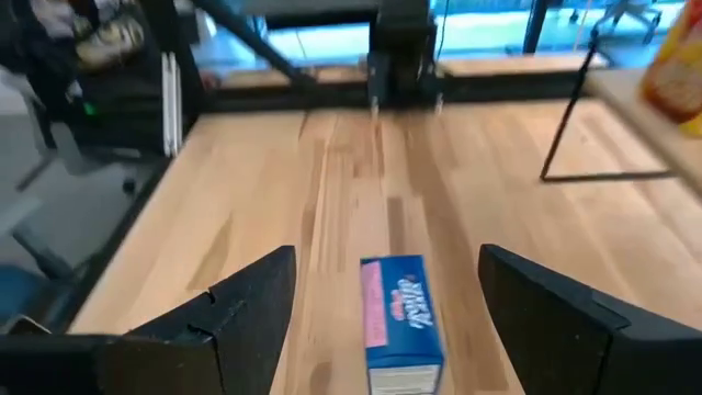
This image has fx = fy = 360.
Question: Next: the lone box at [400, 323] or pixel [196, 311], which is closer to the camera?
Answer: pixel [196, 311]

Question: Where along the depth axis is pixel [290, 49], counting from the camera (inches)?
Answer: 36.2 inches

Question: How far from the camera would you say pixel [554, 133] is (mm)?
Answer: 535 millimetres

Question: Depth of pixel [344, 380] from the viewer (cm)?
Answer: 29.7 centimetres

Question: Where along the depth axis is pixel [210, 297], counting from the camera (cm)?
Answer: 7.2 centimetres

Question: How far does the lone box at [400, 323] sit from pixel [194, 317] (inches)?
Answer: 6.1 inches

